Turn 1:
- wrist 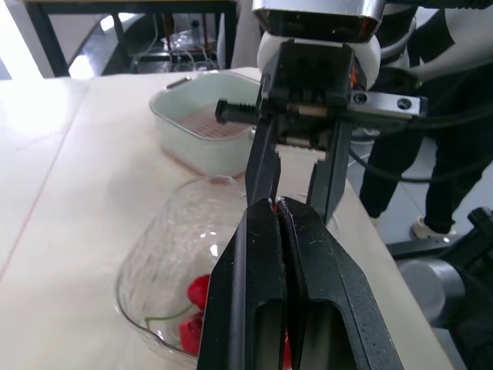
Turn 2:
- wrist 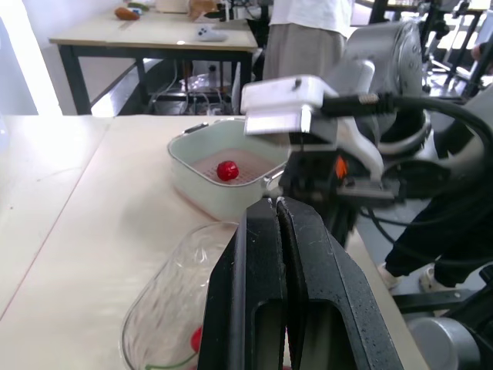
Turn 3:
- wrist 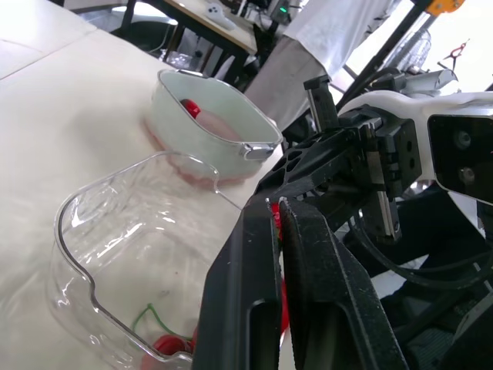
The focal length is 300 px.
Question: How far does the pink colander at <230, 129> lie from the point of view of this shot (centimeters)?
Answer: Approximately 47.8 centimetres.

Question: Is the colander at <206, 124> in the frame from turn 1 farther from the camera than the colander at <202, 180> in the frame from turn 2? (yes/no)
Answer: Yes.

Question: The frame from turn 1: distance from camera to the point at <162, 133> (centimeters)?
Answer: Approximately 38.3 centimetres.

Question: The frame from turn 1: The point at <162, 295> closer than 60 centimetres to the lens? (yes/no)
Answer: Yes.

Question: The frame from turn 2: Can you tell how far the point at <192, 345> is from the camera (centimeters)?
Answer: Approximately 26.0 centimetres.

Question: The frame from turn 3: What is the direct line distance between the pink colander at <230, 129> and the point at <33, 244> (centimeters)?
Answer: Approximately 32.0 centimetres.

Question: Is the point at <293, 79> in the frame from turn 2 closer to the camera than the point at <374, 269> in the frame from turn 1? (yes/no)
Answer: Yes.

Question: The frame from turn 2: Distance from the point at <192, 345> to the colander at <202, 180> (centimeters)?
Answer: Approximately 17.5 centimetres.

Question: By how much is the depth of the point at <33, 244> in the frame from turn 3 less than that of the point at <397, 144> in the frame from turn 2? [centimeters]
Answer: 5.2 centimetres.

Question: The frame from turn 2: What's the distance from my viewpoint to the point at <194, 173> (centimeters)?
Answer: Approximately 36.4 centimetres.

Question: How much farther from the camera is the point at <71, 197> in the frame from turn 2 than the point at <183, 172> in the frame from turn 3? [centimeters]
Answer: 7.2 centimetres.

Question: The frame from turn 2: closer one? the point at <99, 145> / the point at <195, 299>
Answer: The point at <195, 299>.

